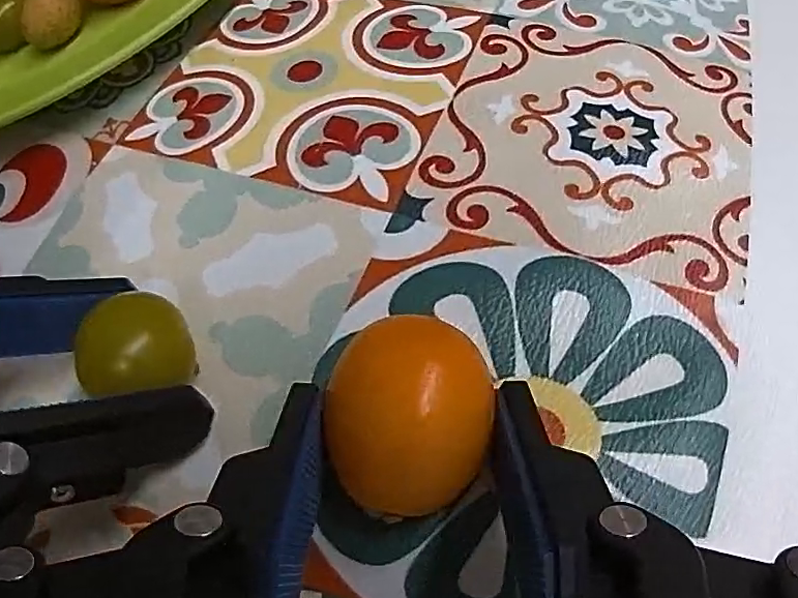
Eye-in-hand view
Input: Would the tomato at (136, 344) have to move rightward in the image to sit directly above or below the orange at (408, 414)?
[A] no
[B] yes
Output: B
Input: Suppose the tomato at (136, 344) was accidentally set down in the orange at (408, 414)'s spot. To return it, should it go right or left in this view?
[A] right
[B] left
Output: B
